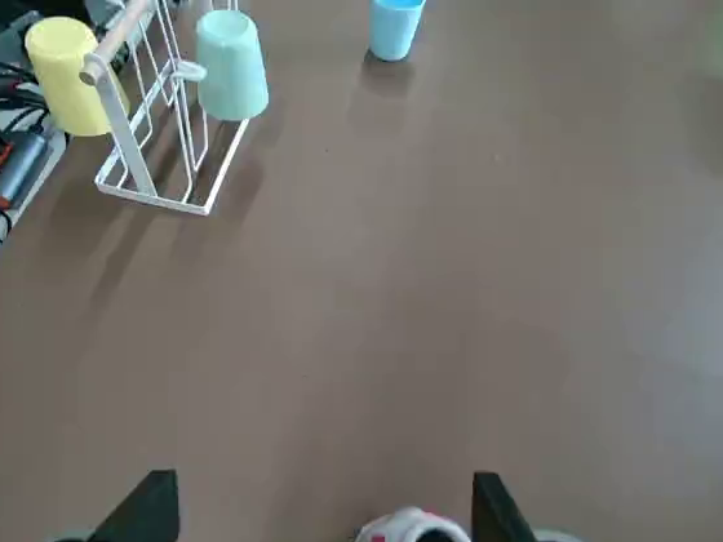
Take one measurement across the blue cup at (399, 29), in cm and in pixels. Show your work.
Actual size ≈ 6.2 cm
Opposite edges: (371, 29), (416, 30)
Apparent size = √((416 - 371)² + (30 - 29)²) = 45 px
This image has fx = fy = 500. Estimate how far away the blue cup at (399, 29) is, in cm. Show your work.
Depth = focal length · actual size / apparent size = 500 · 6.2 / 45 = 68.9 cm
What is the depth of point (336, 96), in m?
0.677
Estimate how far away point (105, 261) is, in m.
0.531
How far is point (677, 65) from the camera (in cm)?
78.3
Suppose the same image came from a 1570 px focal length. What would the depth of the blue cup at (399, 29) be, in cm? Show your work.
Depth = focal length · actual size / apparent size = 1570 · 6.2 / 45 = 216.3 cm
